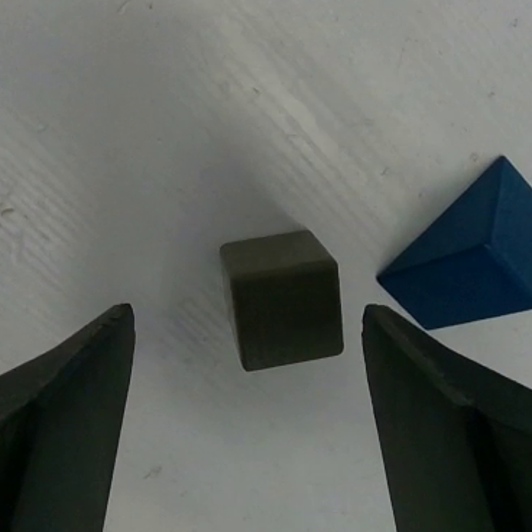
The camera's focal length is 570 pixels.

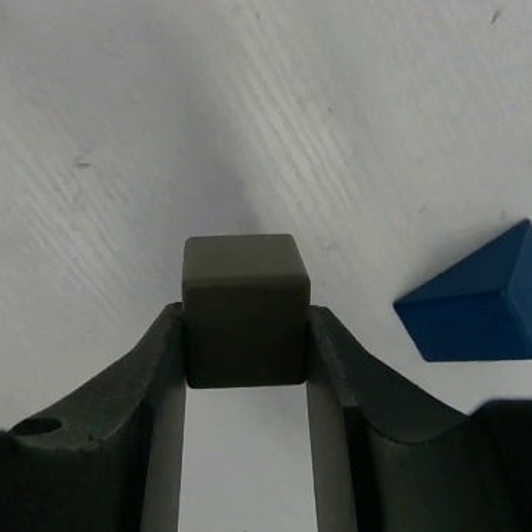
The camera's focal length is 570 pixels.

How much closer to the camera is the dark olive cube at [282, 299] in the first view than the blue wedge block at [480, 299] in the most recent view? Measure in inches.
1.1

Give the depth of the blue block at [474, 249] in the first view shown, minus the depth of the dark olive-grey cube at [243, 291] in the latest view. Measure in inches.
1.1

